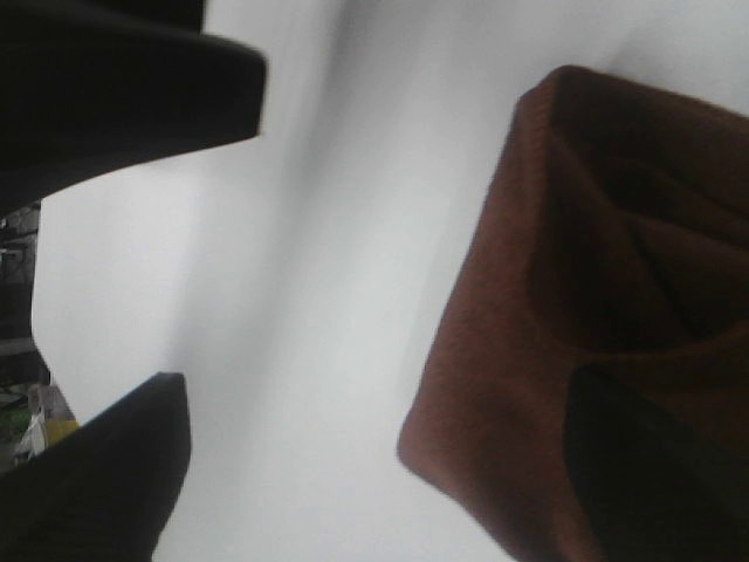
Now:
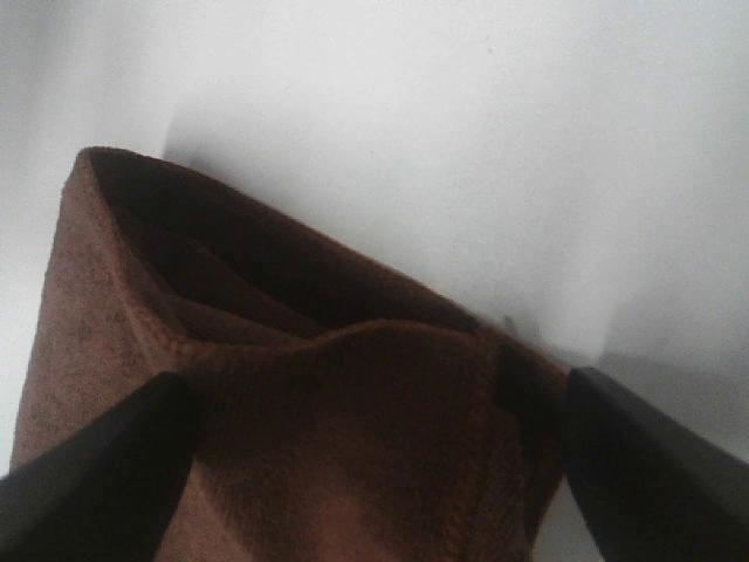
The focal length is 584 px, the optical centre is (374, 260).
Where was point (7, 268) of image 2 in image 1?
[427, 173]
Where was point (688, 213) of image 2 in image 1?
out of view
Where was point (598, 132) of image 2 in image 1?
out of view
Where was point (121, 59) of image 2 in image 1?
out of view
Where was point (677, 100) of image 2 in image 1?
out of view
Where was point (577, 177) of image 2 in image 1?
out of view
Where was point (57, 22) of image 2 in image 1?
out of view
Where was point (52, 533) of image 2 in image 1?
on the gripper
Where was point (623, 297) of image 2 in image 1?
out of view
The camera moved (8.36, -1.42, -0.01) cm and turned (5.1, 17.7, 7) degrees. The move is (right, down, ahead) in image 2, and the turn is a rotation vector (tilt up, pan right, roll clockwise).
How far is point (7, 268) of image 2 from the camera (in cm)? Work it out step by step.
In image 1: (427, 173)
Lens distortion: small
Corrected for the turn = (427, 173) rotated by (-5.1, -17.7, -7) degrees = (237, 230)
Shift in x = 237 - 7 = 230 px
Pixels from centre = 237 - 374 = -137 px
Depth = (focal length · move right - pixels from centre · move ahead) / shift = (584 · 8.36 - (-137) · (-0.01)) / 230 = (4882.24 - 1.37) / 230 = 4880.87 / 230 = 21.2 cm
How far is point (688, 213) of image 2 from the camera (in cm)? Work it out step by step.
In image 1: out of view, so can't triangulate
Estimated depth ≈ 11.9 cm
